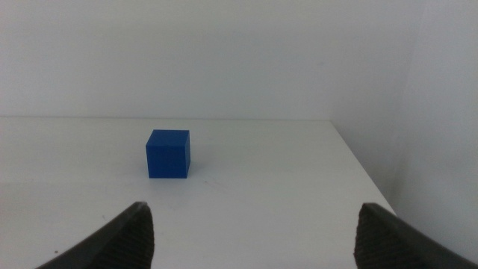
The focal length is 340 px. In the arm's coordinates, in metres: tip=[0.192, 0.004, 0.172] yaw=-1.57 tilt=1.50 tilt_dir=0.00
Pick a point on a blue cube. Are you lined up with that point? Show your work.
Blue cube: at (168, 149)
Spot straight below the gripper: below the image
Offset right in the image ≈ -0.094 m
Offset up in the image ≈ 0.300 m
Image right, in the arm's axes = (cos(yaw), sin(yaw)) = (cos(-1.57), sin(-1.57)) = (0.001, -1.000)
Image up, in the arm's axes = (-sin(yaw), cos(yaw)) = (1.000, 0.001)
Move = offset right × image right + offset up × image up = -0.094 × (0.001, -1.000) + 0.300 × (1.000, 0.001) = (0.300, 0.094) m
Target = tip + move = (0.192, 0.004) + (0.300, 0.094) = (0.492, 0.098) m
Length of the move = √(0.300² + 0.094²) = 0.314 m
Lined up (within 0.02 m)? 0.314 ≥ 0.02, so no
